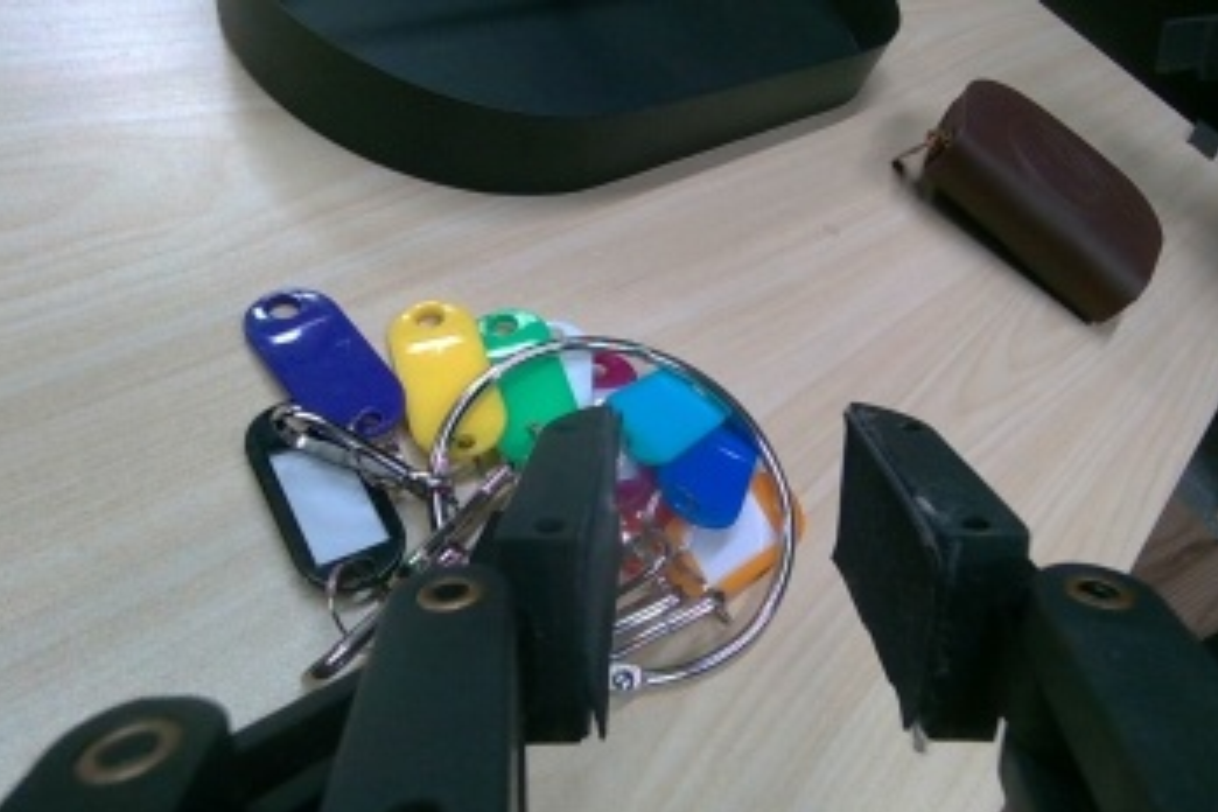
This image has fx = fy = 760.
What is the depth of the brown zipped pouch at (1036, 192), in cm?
29.8
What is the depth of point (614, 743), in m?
0.15
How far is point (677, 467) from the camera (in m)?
0.18
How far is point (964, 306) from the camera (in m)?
0.29
